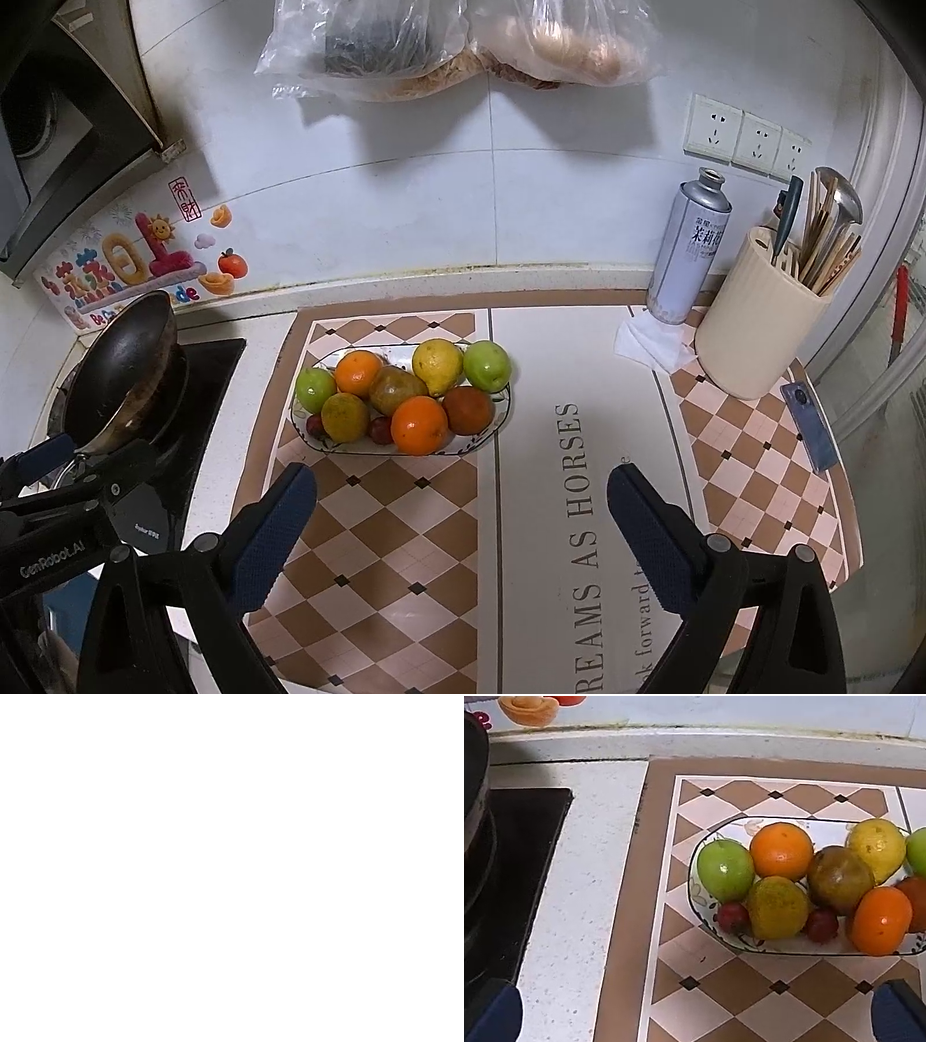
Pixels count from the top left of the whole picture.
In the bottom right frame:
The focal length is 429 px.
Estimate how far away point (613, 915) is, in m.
0.43
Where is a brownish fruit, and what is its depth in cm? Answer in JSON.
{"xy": [840, 880], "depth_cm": 36.8}
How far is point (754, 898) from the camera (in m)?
0.37
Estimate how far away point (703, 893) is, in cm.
42.0
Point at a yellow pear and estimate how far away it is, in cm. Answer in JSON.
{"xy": [875, 842], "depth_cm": 39.1}
